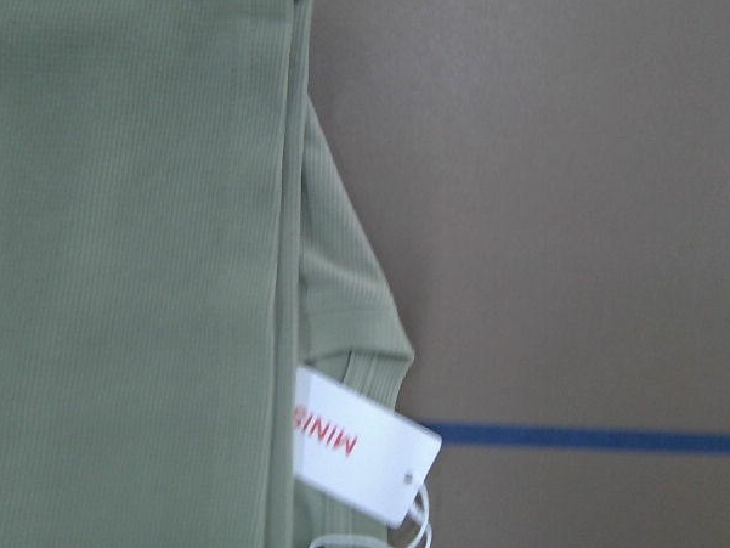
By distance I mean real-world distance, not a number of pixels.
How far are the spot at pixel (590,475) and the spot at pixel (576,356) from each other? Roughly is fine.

Close to 52 millimetres.

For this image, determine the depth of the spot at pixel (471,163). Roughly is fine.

It's about 248 millimetres away.

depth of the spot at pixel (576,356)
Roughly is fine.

I'd say 248 millimetres.

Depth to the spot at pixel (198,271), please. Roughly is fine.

227 millimetres from the camera.

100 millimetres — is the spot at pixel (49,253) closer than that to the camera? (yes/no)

No.

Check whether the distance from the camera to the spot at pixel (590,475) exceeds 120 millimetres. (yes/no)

Yes.

